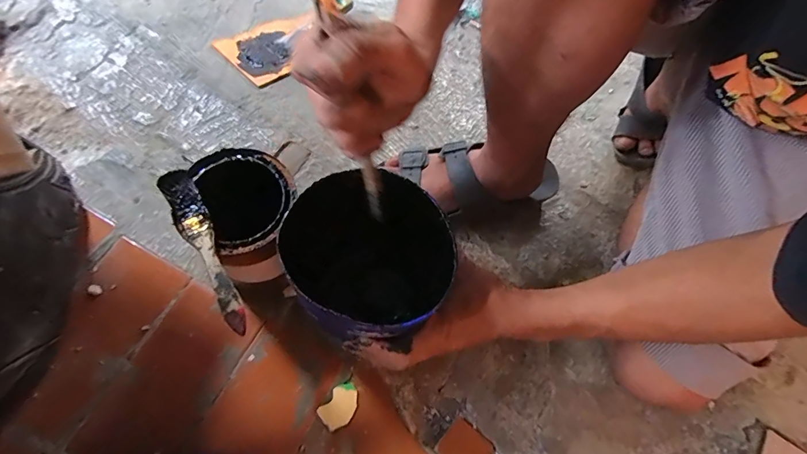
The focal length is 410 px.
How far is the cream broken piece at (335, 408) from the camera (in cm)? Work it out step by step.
Edge pixels: (356, 387), (325, 425)
Real size across the view ≈ 5.3 cm
Size in the image = √((356 - 325)² + (425 - 387)²) = 49 px
Depth = focal length × real size / size in the image = 410 × 5.3 / 49 = 44.3 cm
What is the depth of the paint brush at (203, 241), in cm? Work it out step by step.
Edge pixels: (165, 172), (245, 332)
Real size across the view ≈ 15.1 cm
Size in the image = √((245 - 165)² + (332 - 172)²) = 179 px
Depth = focal length × real size / size in the image = 410 × 15.1 / 179 = 34.6 cm
